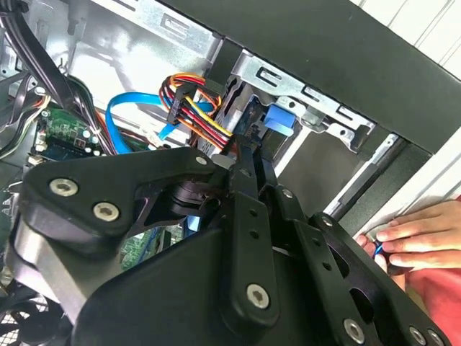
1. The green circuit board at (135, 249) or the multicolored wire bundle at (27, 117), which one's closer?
The multicolored wire bundle is nearer.
